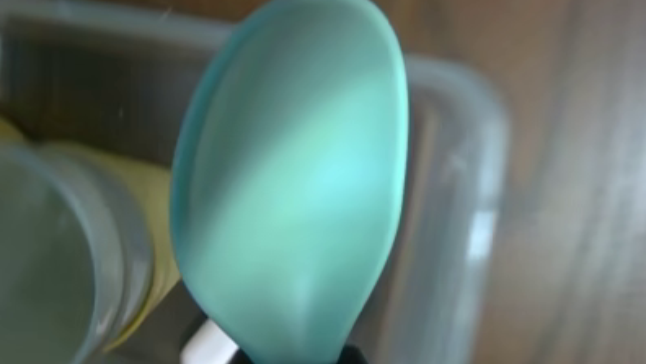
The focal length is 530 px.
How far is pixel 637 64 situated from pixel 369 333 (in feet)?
0.55

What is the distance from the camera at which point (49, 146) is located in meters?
0.27

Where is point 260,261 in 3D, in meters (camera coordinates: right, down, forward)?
(-0.010, 0.013, 0.083)

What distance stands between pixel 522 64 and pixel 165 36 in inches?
6.45

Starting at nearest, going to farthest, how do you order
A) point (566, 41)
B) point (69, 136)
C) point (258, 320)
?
point (258, 320)
point (566, 41)
point (69, 136)

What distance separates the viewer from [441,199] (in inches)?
9.80

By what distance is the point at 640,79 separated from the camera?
233 millimetres

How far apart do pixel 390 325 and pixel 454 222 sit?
0.194 ft

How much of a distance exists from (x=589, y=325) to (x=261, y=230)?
0.22 metres

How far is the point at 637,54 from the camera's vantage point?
232 millimetres

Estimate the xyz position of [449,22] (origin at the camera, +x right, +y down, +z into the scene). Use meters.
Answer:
(0.055, -0.070, 0.237)

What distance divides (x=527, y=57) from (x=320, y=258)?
7.35 inches

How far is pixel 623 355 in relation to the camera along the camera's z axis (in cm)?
25.2

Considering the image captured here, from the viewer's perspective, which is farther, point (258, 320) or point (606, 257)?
point (606, 257)

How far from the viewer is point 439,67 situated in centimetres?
24.1

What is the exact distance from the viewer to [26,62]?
0.26 meters

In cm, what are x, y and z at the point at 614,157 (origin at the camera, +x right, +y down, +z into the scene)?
(12.6, -1.1, 23.9)

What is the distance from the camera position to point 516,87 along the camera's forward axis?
23.9cm

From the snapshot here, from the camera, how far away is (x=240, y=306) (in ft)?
0.27

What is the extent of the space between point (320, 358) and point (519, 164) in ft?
0.60

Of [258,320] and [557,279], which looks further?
[557,279]

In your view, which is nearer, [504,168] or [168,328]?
[504,168]

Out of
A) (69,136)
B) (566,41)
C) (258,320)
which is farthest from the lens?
(69,136)
